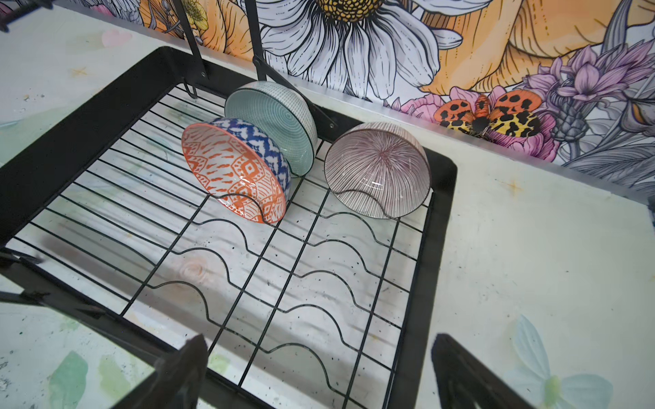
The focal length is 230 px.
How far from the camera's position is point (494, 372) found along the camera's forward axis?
0.24m

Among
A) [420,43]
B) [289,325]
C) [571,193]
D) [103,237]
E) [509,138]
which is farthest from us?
[509,138]

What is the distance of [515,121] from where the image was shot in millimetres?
360

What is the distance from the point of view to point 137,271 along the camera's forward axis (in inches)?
9.91

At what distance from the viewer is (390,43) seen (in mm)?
334

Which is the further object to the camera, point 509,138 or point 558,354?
point 509,138

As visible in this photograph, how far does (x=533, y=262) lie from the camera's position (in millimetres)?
293

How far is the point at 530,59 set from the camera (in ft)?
0.96

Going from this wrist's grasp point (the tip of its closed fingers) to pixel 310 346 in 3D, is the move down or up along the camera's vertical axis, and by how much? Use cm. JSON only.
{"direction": "down", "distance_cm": 7.3}

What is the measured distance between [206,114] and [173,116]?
0.04 metres

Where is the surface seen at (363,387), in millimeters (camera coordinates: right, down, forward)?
(41, 155, 223)

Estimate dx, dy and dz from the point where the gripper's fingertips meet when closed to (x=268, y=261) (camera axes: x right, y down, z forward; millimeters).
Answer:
(-56, -5, 155)

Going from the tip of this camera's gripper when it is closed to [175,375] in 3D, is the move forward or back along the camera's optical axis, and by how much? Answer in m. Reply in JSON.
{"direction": "back", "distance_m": 0.022}

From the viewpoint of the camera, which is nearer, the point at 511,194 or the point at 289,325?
the point at 289,325

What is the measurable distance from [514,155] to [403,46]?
256 mm

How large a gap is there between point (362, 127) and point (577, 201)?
0.37 m

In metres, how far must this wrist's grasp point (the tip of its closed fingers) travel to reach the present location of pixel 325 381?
0.16

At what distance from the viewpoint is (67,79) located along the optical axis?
1.190 feet

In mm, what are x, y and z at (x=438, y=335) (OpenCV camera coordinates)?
(46, 44, 91)

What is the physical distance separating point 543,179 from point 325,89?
0.38 meters

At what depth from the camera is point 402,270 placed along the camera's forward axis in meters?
0.27

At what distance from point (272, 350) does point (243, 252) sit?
0.339ft

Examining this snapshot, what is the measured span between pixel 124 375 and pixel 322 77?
46.3 cm

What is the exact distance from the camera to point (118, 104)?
0.936 ft

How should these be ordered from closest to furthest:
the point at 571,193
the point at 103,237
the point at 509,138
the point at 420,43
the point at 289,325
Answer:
the point at 289,325
the point at 103,237
the point at 420,43
the point at 571,193
the point at 509,138

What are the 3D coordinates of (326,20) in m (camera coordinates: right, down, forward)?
(0.009, -0.271, 0.338)

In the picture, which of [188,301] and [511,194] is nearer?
[188,301]
